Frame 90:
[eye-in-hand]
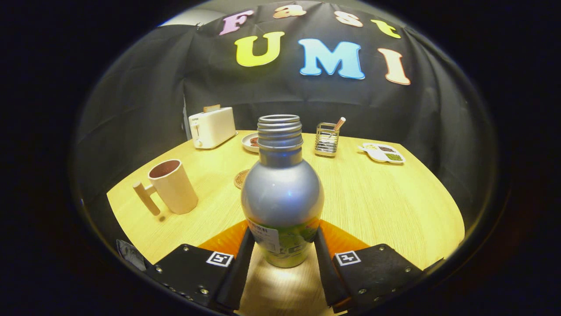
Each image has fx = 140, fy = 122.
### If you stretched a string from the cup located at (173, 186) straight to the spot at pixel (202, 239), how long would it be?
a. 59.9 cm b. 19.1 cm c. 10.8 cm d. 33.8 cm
c

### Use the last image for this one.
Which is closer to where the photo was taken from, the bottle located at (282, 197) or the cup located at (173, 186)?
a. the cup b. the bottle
b

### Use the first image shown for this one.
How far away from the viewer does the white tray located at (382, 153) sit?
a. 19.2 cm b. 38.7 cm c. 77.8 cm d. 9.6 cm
b

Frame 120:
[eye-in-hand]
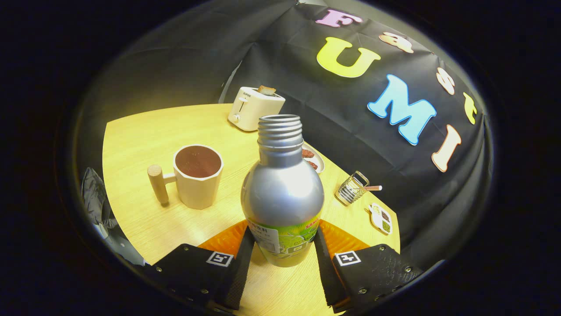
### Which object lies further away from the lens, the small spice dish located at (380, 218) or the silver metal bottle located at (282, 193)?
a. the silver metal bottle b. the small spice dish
b

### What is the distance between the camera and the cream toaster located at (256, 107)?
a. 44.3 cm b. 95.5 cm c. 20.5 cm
a

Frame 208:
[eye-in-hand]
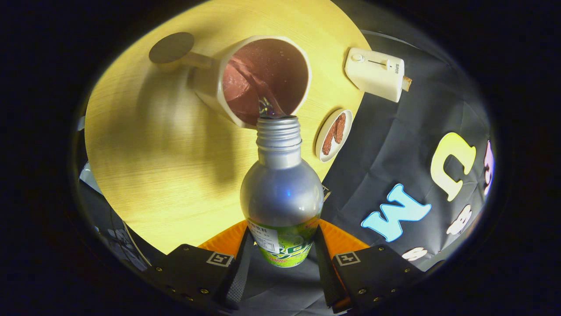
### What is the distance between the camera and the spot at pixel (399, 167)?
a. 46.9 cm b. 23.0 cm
a

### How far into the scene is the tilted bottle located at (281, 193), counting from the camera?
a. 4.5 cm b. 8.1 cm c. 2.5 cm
b

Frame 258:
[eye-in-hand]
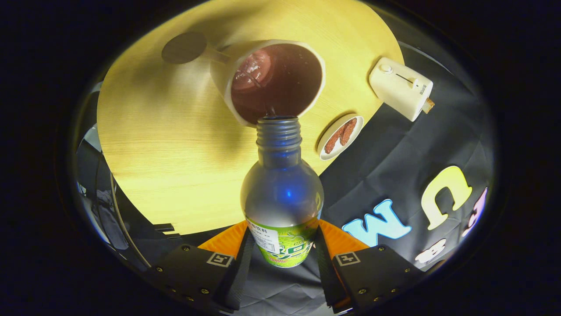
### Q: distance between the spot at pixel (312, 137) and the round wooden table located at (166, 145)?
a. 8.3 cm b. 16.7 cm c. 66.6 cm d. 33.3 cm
d

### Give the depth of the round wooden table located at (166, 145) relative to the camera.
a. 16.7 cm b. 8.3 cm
a

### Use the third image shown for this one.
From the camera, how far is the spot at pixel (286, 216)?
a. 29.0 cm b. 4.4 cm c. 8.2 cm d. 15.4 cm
c

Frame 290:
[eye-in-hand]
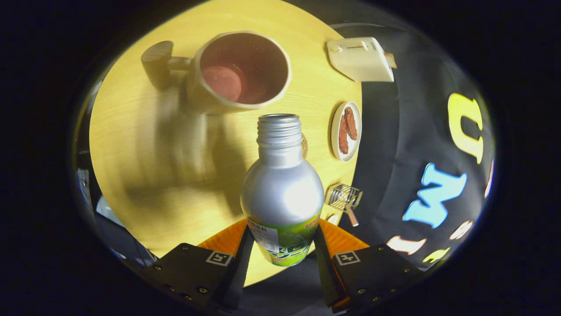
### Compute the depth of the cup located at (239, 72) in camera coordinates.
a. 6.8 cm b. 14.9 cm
b

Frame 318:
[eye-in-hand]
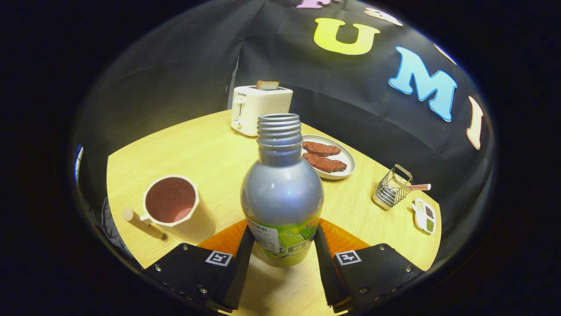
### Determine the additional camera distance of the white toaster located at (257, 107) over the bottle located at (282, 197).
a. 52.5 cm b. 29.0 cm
b

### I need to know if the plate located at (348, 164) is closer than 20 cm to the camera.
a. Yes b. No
b

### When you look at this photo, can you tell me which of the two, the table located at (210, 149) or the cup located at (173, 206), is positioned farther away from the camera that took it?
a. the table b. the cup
a

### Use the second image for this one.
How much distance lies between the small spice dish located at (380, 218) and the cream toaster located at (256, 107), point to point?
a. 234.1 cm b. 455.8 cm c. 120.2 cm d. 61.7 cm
d

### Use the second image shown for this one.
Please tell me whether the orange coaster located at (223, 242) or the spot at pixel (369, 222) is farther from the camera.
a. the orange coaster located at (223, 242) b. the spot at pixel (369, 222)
b

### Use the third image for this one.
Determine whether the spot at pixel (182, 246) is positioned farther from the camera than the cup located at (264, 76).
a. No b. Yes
a

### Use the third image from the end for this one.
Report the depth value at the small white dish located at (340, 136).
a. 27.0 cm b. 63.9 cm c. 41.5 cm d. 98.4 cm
c

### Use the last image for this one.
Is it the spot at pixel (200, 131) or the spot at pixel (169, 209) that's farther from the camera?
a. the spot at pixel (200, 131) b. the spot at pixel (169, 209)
a

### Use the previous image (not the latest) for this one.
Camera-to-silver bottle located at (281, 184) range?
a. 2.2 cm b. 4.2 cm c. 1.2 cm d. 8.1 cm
d

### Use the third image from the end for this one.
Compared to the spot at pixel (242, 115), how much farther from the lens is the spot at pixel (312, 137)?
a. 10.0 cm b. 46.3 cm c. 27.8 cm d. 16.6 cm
c

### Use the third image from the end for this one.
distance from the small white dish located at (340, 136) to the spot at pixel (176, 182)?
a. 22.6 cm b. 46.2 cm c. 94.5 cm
b

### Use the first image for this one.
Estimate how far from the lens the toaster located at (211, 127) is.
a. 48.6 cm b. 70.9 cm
a

